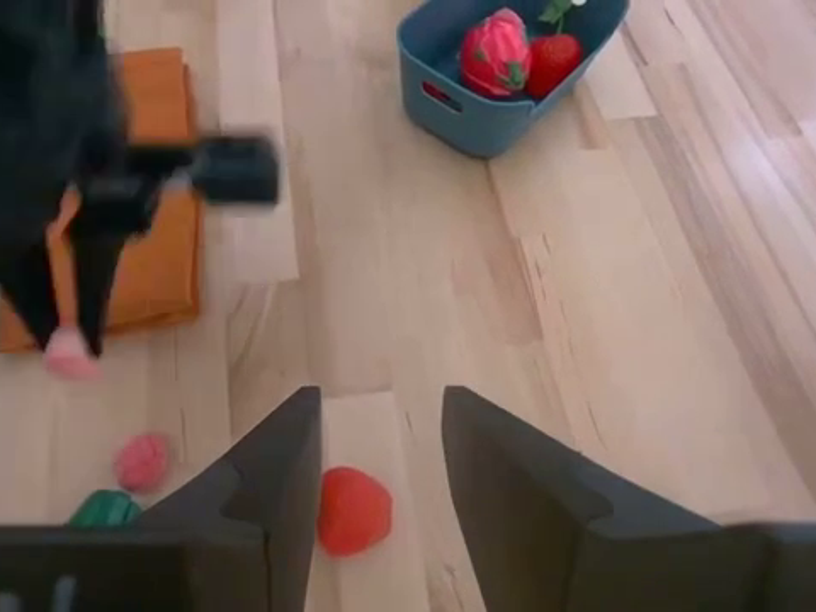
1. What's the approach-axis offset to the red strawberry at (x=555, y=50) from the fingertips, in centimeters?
That'd be 32.3 cm.
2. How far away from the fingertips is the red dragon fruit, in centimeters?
Looks like 32.5 cm.
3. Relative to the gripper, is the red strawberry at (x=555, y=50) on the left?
no
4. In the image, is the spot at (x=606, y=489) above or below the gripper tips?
In the image, the spot at (x=606, y=489) is below the gripper tips.
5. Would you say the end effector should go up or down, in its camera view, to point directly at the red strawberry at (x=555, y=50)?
I'd say up.
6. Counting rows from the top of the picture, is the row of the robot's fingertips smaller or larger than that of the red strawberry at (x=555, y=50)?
The row number is larger for the robot's fingertips.
